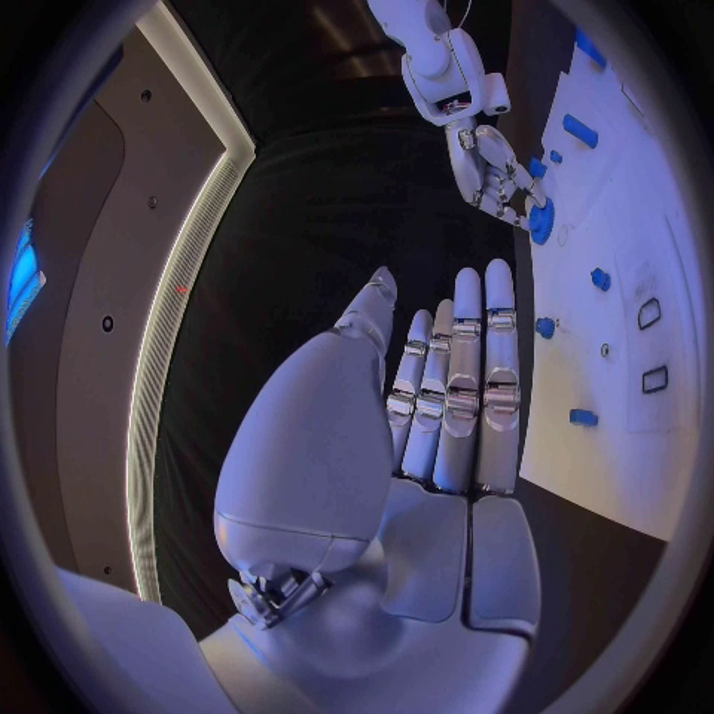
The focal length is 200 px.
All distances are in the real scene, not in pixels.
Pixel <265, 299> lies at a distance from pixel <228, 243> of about 0.611 m.
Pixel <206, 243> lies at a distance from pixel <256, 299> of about 0.818 m.
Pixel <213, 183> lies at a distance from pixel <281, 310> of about 1.225 m.
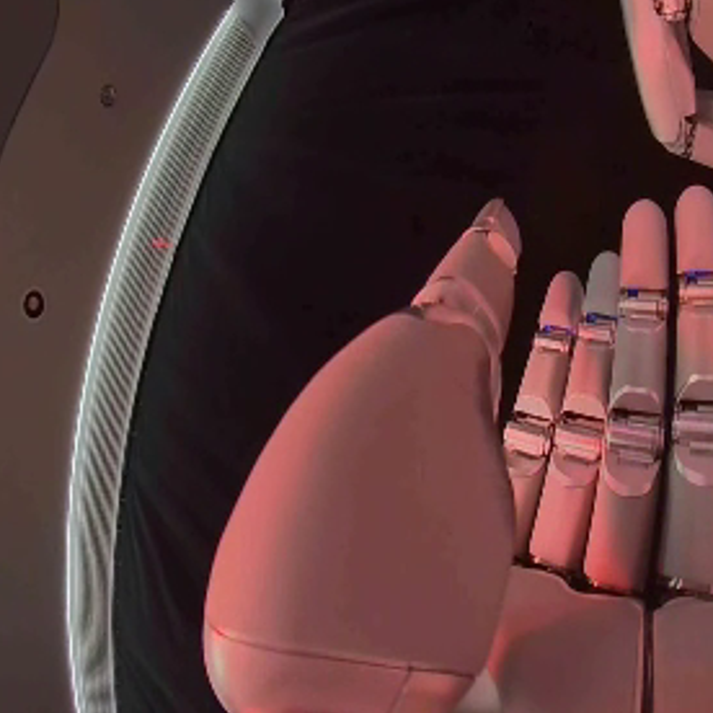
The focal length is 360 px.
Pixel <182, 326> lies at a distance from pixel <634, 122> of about 1.429 m.
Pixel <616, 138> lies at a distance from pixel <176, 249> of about 1.538 m.
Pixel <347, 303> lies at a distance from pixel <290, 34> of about 1.260 m.
